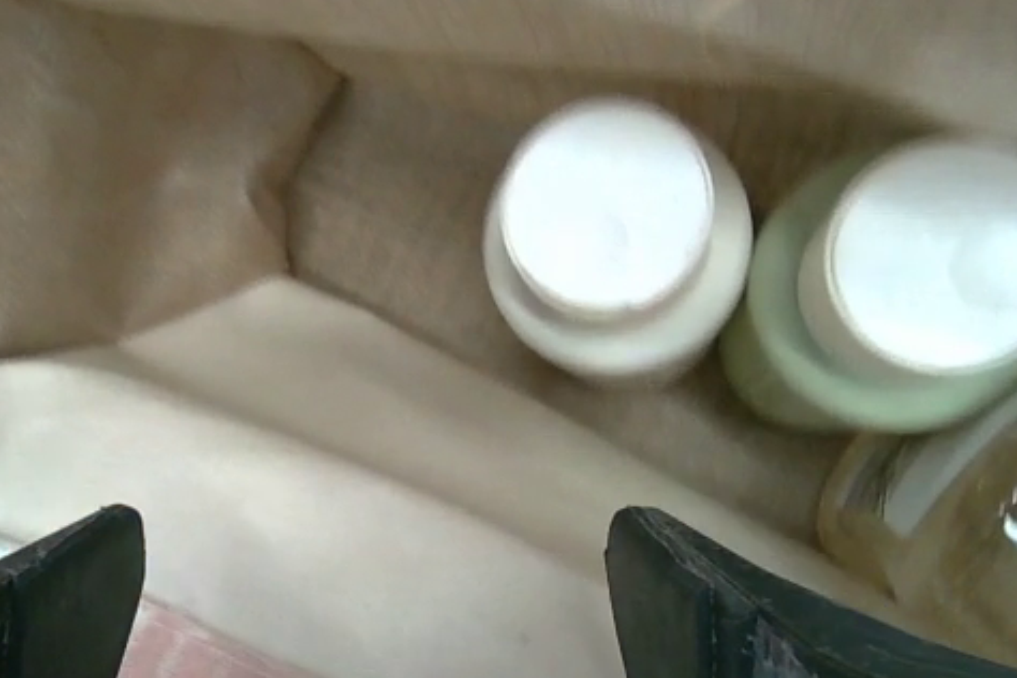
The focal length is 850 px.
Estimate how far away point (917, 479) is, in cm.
21.0
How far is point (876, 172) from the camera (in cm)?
17.2
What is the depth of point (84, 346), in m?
0.29
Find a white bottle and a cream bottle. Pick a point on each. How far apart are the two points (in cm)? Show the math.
White bottle: pixel (618, 234), depth ≈ 18.6 cm
Cream bottle: pixel (915, 273), depth ≈ 17.0 cm
Offset across the image ≈ 5.8 cm
Depth offset = 18.6 - 17.0 = 1.6 cm
Straight-line distance = √(offset across the image² + depth offset²) = √(5.8² + 1.6²) = 6.0 cm
